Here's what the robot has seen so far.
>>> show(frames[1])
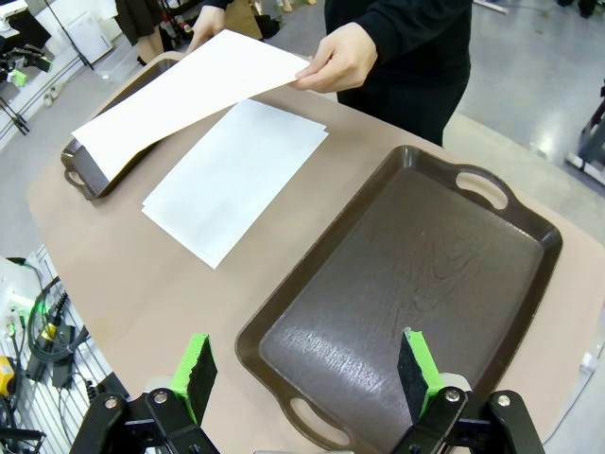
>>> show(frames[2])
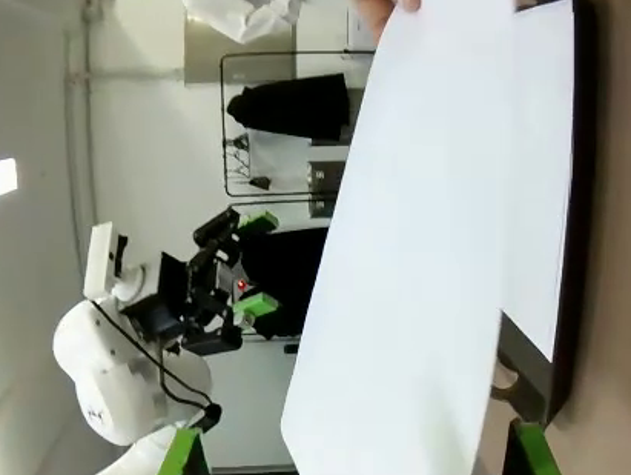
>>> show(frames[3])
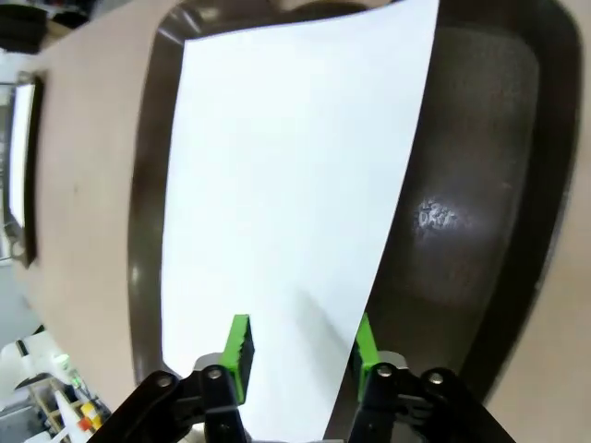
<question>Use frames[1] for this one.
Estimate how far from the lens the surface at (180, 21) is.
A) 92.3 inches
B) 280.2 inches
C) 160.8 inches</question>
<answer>A)</answer>
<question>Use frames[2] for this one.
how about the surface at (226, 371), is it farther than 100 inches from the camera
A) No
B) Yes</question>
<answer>B)</answer>
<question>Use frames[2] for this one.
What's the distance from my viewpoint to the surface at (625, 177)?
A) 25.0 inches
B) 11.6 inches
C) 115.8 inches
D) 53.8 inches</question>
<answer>B)</answer>
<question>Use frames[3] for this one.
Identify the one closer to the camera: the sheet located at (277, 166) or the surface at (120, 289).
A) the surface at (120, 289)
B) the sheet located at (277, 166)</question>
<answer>B)</answer>
